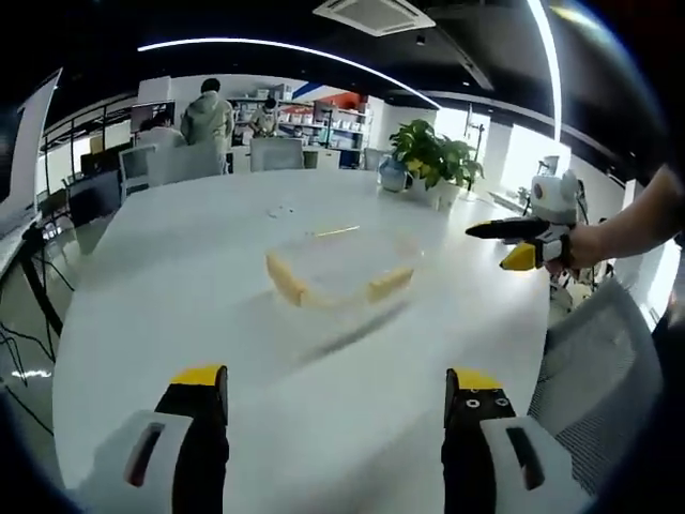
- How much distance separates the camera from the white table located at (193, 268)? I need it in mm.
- 299 mm
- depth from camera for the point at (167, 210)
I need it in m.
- 0.490 m
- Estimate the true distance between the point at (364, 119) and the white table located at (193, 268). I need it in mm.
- 7189 mm
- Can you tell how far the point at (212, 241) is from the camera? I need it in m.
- 0.375 m
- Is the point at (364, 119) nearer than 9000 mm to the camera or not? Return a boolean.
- True
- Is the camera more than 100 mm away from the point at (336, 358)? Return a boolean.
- True
